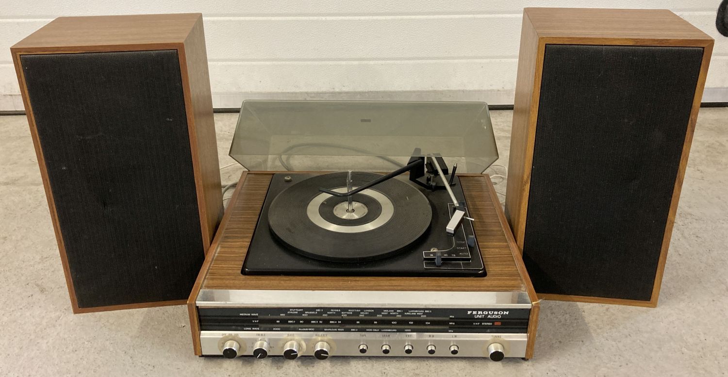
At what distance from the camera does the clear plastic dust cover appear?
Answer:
1.73 metres
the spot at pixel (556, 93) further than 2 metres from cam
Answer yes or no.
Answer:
no
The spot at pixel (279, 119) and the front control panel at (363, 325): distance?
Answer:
0.50 metres
